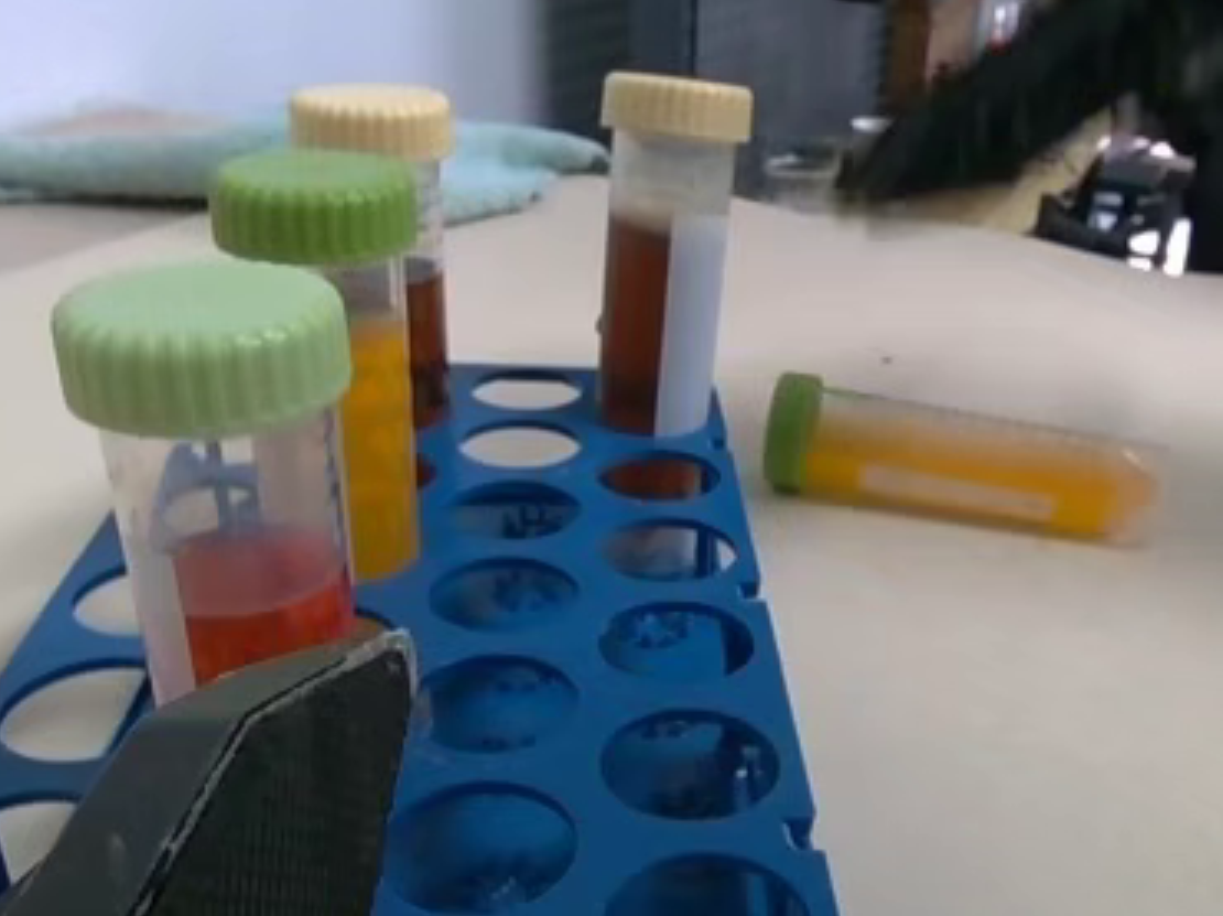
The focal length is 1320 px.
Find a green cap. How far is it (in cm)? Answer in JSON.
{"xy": [206, 345], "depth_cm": 15.0}
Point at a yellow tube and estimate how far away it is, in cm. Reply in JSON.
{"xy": [837, 444], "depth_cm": 37.5}
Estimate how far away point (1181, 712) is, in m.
0.296
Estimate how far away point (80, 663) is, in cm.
21.5
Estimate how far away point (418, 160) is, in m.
0.282
